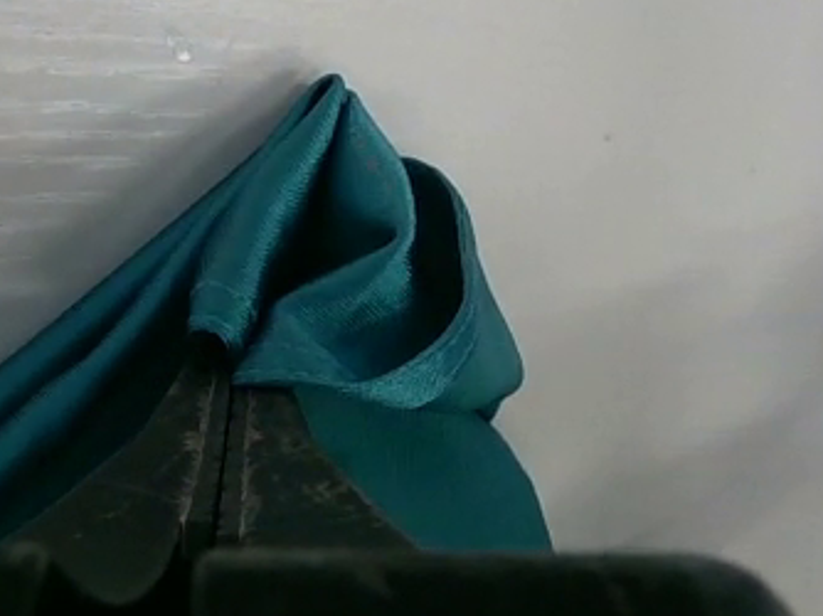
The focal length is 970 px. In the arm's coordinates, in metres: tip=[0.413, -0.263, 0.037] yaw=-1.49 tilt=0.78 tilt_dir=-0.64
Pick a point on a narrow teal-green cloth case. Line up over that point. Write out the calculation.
Narrow teal-green cloth case: at (326, 259)
Where the gripper would land: (190, 339)
Offset right in the image ≈ 0.022 m
Offset up in the image ≈ 0.011 m
Image right, in the arm's axes = (cos(yaw), sin(yaw)) = (cos(-1.49), sin(-1.49)) = (0.081, -0.997)
Image up, in the arm's axes = (-sin(yaw), cos(yaw)) = (0.997, 0.081)
Move = offset right · image right + offset up · image up = 0.022 · (0.081, -0.997) + 0.011 · (0.997, 0.081) = (0.013, -0.021) m
Target = tip + move = (0.413, -0.263) + (0.013, -0.021) = (0.426, -0.284) m
Distance to move = √(0.013² + (-0.021)²) = 0.025 m
Lined up to begin with (within 0.02 m)? 0.025 ≥ 0.02, so no
